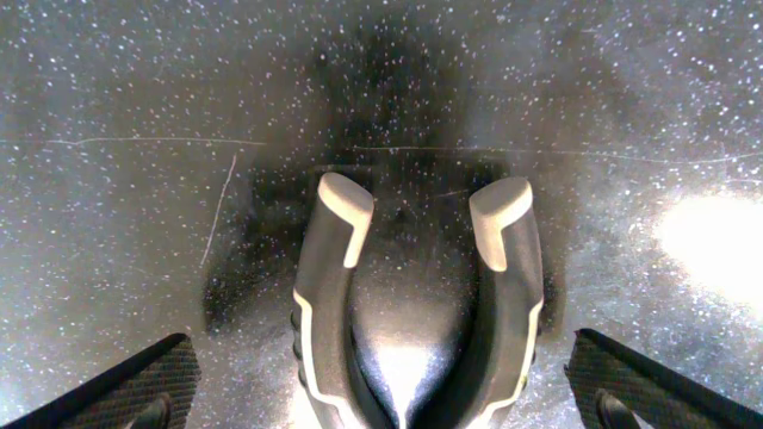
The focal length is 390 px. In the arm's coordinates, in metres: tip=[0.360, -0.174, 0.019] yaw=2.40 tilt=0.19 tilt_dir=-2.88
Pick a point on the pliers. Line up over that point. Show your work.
Pliers: at (346, 297)
Spot straight below the gripper: (373, 339)
Error right in the image ~ -0.006 m
Error up in the image ~ 0.020 m
Image right, in the arm's axes = (cos(yaw), sin(yaw)) = (cos(2.40), sin(2.40)) = (-0.737, 0.675)
Image up, in the arm's axes = (-sin(yaw), cos(yaw)) = (-0.675, -0.737)
Move = error right * image right + error up * image up = -0.006 * (-0.737, 0.675) + 0.020 * (-0.675, -0.737) = (-0.009, -0.019) m
Goal = tip + move = (0.360, -0.174) + (-0.009, -0.019) = (0.351, -0.193) m
Length of the move = sqrt((-0.009)**2 + (-0.019)**2) = 0.021 m
Lined up to begin with (within 0.02 m)? 0.021 >= 0.02, so no
